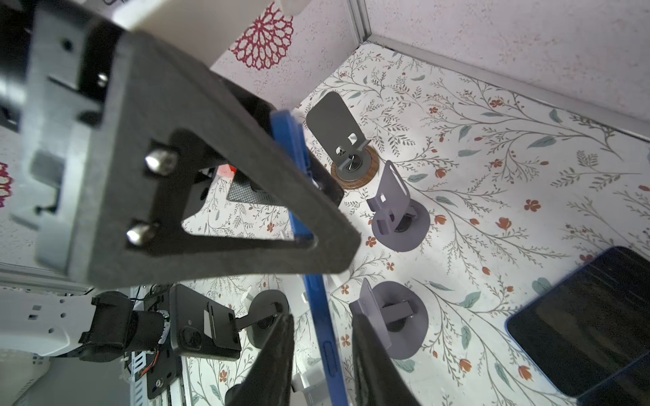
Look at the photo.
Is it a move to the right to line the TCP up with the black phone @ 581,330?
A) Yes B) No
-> A
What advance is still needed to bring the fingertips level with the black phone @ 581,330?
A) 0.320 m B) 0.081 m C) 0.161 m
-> B
